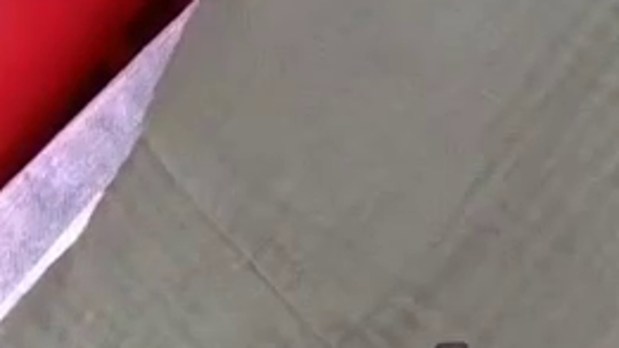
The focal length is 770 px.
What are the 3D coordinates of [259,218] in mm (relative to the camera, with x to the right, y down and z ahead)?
(-9, 9, 157)

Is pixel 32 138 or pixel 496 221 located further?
pixel 32 138

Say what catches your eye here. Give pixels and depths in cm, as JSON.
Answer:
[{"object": "small light blue cloth", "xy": [15, 228], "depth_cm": 21.1}]

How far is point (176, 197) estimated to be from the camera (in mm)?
163

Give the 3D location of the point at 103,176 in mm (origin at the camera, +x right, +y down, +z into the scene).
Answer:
(-49, 1, 205)

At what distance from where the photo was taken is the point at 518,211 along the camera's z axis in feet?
0.463

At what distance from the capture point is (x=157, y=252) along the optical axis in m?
0.162

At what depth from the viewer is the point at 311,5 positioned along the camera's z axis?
16.3cm

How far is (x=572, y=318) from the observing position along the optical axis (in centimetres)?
13.3

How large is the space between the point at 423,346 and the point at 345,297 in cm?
1.8

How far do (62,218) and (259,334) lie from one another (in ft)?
0.252

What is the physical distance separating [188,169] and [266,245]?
23 mm

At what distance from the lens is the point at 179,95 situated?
0.168 metres

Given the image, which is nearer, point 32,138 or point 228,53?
point 228,53

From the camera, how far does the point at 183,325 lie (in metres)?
0.158

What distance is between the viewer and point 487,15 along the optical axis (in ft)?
0.500

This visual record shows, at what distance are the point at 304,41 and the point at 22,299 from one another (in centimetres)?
7.8

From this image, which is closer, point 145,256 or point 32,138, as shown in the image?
point 145,256
